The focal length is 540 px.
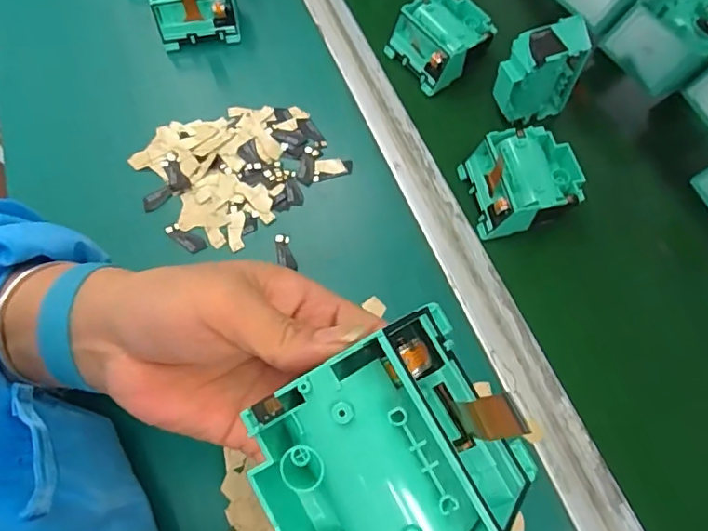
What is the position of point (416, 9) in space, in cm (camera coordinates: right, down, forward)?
(5.7, -23.3, 48.8)

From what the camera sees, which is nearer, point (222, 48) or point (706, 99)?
point (706, 99)

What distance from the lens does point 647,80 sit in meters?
0.47

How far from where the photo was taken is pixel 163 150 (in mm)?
460

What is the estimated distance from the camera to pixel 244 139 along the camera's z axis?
458mm

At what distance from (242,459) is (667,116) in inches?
18.25

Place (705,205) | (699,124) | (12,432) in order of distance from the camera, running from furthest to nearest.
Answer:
(699,124) > (705,205) > (12,432)

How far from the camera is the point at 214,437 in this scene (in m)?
0.22

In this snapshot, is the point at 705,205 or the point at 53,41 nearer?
the point at 705,205

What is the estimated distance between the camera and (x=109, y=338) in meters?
0.22

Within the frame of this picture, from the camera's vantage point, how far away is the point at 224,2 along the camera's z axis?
49.3 cm

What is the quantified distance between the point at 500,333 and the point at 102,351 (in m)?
0.26

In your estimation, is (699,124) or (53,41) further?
(53,41)

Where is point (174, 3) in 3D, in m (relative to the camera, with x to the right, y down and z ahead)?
(-0.162, -0.237, 0.488)

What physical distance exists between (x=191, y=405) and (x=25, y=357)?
0.09m

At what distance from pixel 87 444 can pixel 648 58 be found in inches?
20.40

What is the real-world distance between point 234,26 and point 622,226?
39.0 centimetres

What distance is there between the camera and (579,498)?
33.7cm

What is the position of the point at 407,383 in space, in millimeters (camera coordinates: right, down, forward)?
(17, 36, 168)

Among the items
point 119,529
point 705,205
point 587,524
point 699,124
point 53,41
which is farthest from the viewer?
point 53,41

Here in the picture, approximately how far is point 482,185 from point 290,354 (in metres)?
0.29

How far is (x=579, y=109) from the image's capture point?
19.24 inches

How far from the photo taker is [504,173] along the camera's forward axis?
1.329 feet
